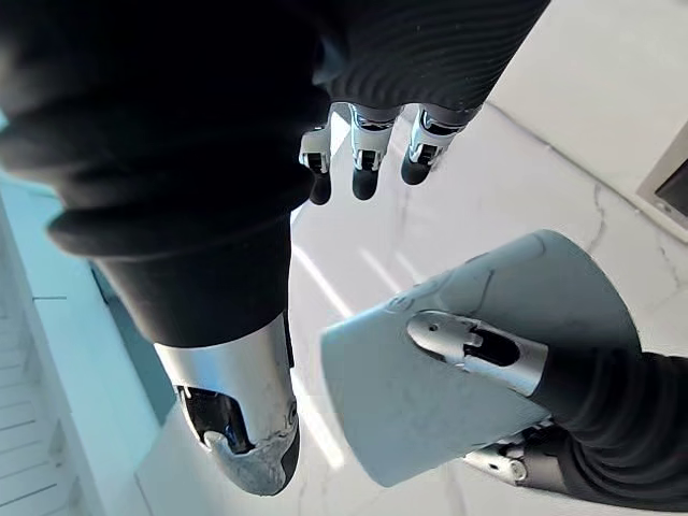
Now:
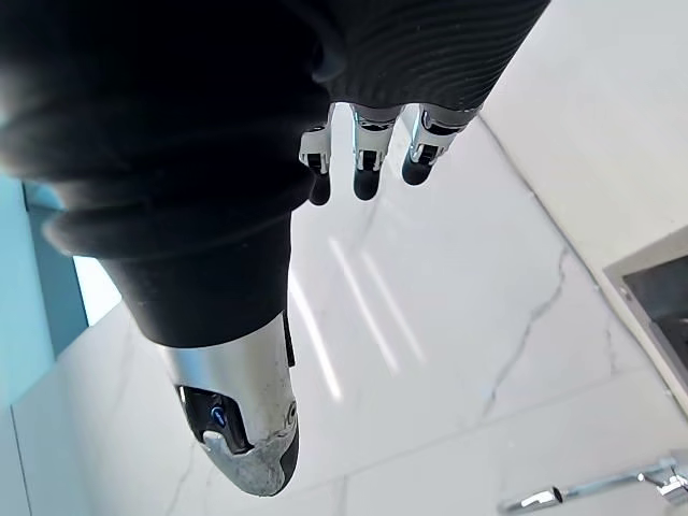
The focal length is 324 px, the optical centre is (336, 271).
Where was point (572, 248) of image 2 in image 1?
[603, 183]
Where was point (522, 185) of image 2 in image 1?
[537, 143]
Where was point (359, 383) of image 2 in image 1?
hidden
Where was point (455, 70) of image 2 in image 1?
on the gripper
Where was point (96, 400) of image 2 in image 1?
hidden
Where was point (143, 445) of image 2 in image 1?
hidden
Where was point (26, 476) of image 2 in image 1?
out of view
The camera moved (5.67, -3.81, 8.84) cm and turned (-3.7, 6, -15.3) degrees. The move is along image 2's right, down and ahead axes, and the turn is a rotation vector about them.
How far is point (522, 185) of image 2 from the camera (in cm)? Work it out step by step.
In image 1: (537, 143)
Lens distortion: small
Without the rotation = (537, 143) rotated by (3.7, -6, 15.3) degrees = (524, 179)
Disparity in y = 179 - 185 = -6 px, too small to triangulate
Depth by eye ~ 66.7 cm
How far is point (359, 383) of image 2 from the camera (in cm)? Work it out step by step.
In image 1: hidden, so can't triangulate
Depth by eye ~ 77.5 cm
